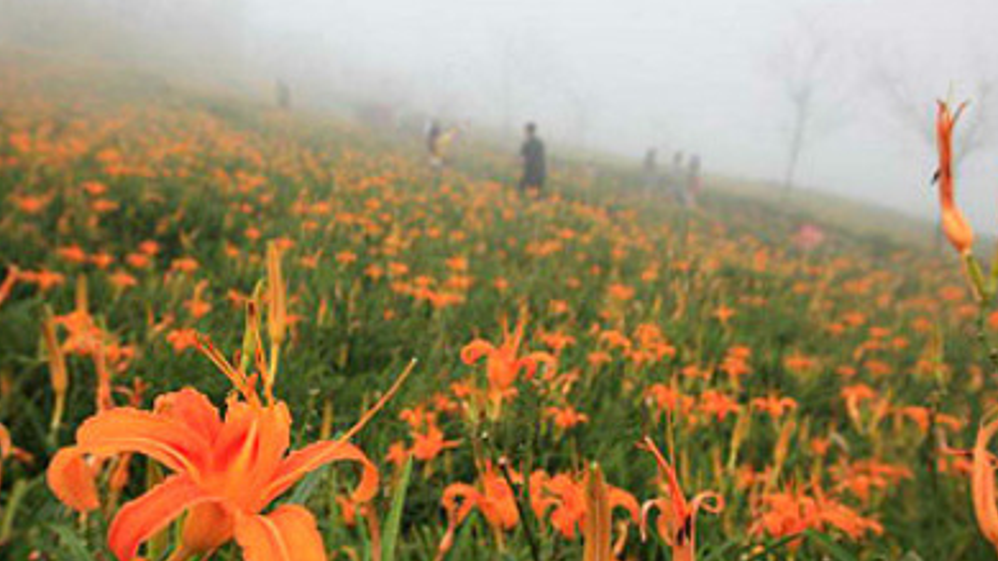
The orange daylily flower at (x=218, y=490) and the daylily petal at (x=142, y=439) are 3.5 cm apart.
